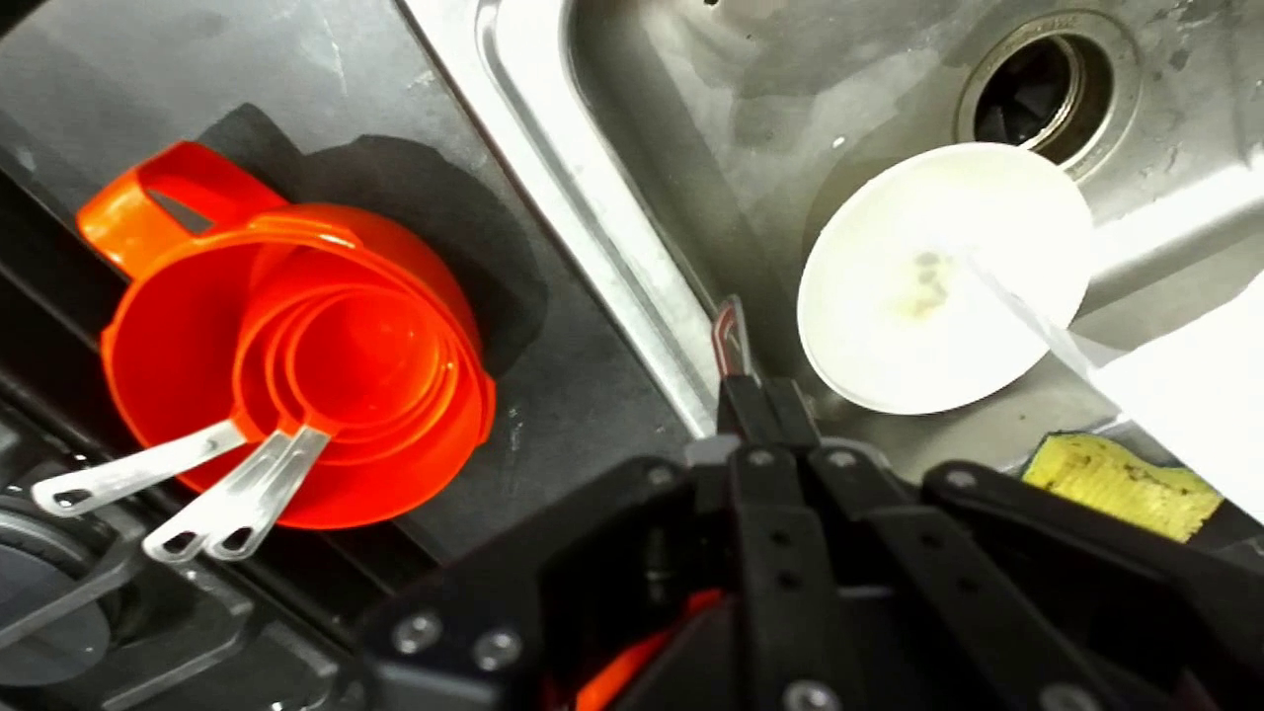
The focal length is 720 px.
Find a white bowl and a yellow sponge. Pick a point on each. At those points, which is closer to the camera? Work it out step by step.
White bowl: at (928, 297), depth ≈ 47.1 cm
Yellow sponge: at (1126, 484), depth ≈ 40.7 cm
Comparison: 40.7 < 47.1
Answer: yellow sponge
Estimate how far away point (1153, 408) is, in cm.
19.1
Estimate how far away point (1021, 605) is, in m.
0.085
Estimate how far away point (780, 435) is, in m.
0.138
